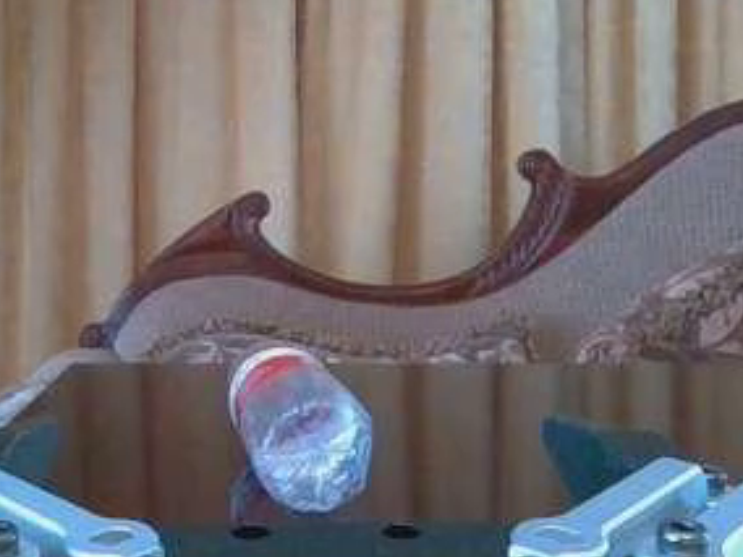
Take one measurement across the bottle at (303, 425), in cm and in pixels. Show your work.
Actual size ≈ 6.2 cm
Opposite edges: (246, 454), (356, 399)
Size in the image = √((356 - 246)² + (454 - 399)²) = 123 px
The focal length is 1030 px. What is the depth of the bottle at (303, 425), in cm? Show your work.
Distance = focal length · actual size / size in the image = 1030 · 6.2 / 123 = 51.9 cm
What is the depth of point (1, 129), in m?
2.583
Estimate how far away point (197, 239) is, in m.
2.021
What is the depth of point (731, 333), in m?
1.717
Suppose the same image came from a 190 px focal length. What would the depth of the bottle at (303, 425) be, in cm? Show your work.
Distance = focal length · actual size / size in the image = 190 · 6.2 / 123 = 9.6 cm
